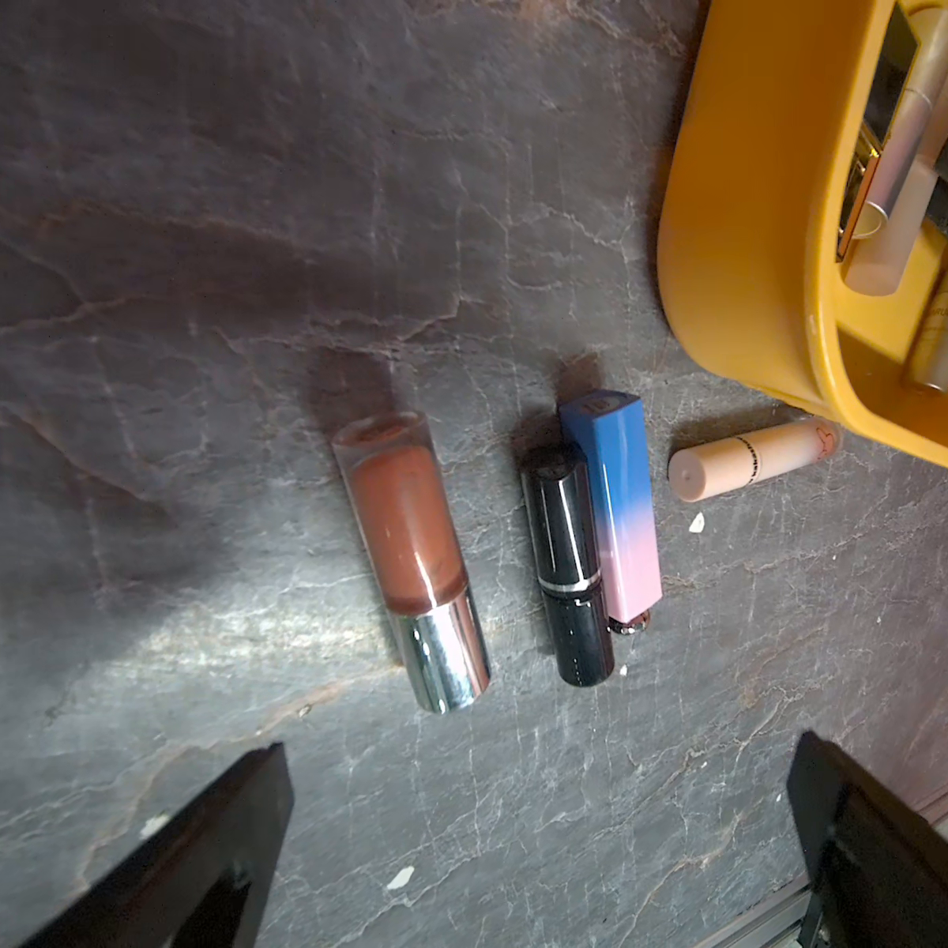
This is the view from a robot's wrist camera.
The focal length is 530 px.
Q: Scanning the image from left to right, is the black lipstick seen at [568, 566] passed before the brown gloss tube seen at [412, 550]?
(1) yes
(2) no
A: 2
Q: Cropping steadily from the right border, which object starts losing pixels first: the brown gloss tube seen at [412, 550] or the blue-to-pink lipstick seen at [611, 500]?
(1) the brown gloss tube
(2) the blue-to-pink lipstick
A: 2
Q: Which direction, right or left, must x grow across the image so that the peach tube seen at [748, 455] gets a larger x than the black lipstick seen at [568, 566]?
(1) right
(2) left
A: 1
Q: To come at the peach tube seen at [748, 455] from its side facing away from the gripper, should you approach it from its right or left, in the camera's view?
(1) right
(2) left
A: 1
